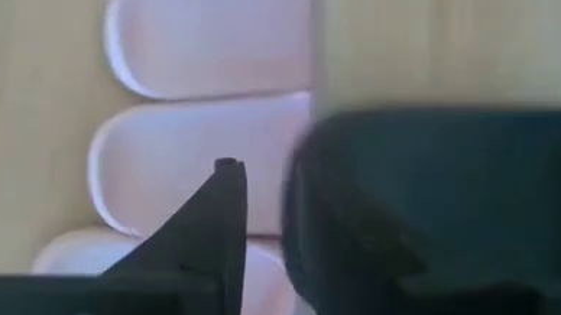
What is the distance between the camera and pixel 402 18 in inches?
7.53

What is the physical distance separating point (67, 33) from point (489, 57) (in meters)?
0.226

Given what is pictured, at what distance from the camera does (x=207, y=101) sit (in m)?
0.286

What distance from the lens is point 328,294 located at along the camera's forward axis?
3.42 inches

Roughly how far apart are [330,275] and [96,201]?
21.2cm

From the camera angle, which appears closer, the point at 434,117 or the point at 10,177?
the point at 434,117

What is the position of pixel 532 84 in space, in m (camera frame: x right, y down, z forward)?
(0.111, -0.033, 0.219)

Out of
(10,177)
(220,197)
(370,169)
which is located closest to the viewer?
(220,197)

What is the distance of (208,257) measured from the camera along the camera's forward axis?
0.067 metres

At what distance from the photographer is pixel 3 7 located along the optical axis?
0.249 metres

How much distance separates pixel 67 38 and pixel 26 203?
0.331 ft

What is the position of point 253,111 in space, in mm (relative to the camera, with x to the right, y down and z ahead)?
(-17, -29, 295)

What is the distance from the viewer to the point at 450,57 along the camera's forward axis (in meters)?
0.201

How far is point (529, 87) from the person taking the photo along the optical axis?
8.62 inches

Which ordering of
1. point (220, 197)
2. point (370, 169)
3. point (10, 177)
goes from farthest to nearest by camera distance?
point (10, 177) → point (370, 169) → point (220, 197)

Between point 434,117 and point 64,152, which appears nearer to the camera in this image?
point 434,117

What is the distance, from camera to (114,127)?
264mm

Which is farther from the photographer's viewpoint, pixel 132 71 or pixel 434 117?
pixel 132 71

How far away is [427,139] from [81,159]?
0.647ft

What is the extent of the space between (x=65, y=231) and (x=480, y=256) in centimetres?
22.1

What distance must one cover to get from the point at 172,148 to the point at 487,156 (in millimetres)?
168

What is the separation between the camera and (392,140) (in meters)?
0.182

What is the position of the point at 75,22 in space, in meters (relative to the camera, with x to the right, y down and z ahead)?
(-0.123, -0.081, 0.266)
